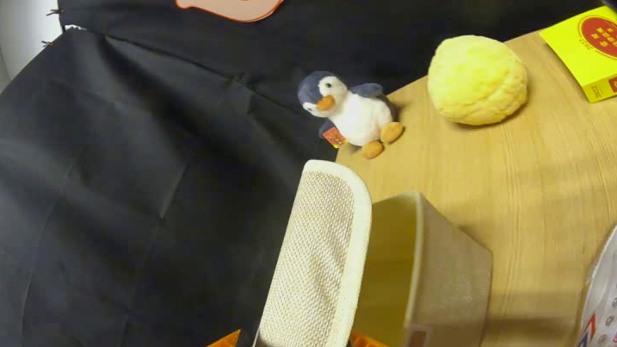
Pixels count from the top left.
Operator: What's the camera depth reading for the surface at 64,244? (Unit: centimeters) Roughly is fine.
Robot: 61 cm.
Operator: What's the camera depth reading for the surface at 98,299? (Unit: centimeters) Roughly is fine.
Robot: 61 cm.
Operator: What's the camera depth reading for the surface at 71,177? (Unit: centimeters) Roughly is fine.
Robot: 68 cm.
Operator: What's the camera depth reading for the surface at 101,327? (Unit: centimeters) Roughly is fine.
Robot: 58 cm.
Operator: What's the camera depth reading for the surface at 214,299? (Unit: centimeters) Roughly is fine.
Robot: 79 cm.
Operator: What's the camera depth reading for the surface at 161,182? (Unit: centimeters) Roughly is fine.
Robot: 81 cm.
